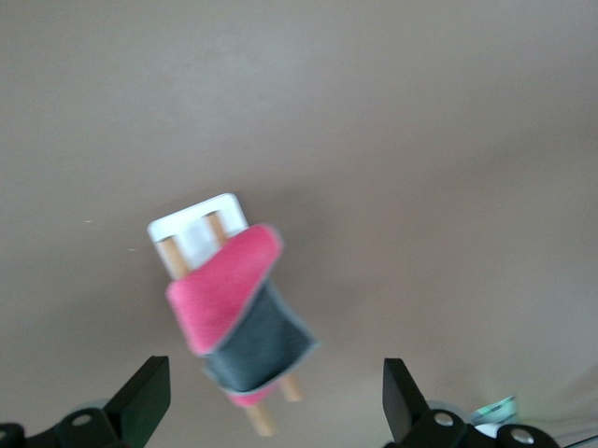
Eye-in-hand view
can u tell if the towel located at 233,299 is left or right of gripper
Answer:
left
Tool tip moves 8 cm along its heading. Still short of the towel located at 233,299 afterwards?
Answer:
yes
